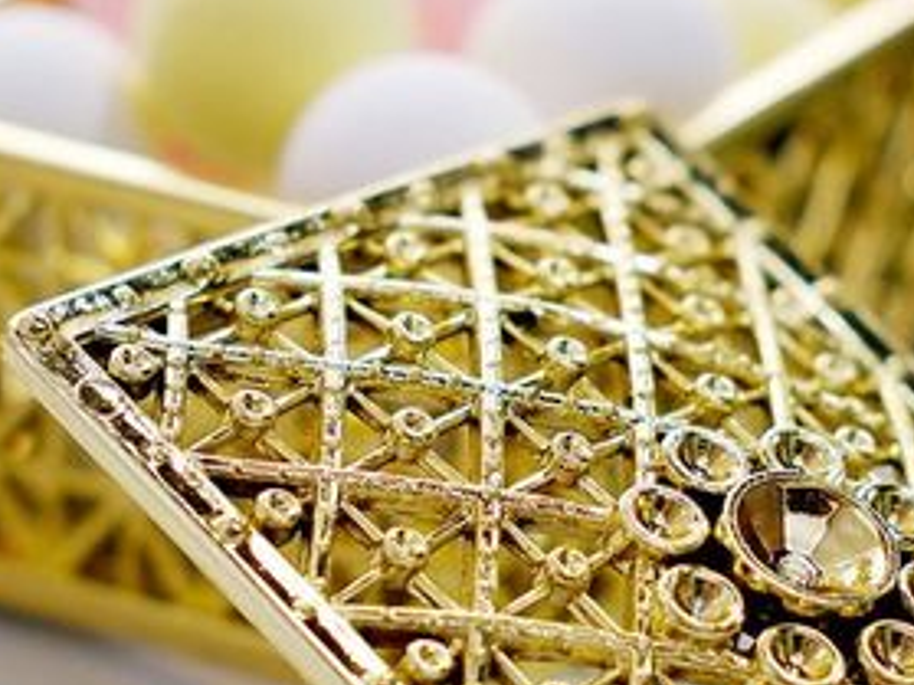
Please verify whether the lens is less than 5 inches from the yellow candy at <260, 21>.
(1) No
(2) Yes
1

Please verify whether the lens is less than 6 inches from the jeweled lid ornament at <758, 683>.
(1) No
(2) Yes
1

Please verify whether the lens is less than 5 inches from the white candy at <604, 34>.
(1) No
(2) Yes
1

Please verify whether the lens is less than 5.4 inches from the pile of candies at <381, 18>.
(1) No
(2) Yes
1

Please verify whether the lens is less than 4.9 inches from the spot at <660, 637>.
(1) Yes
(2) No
2

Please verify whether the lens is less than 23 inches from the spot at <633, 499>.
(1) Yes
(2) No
1

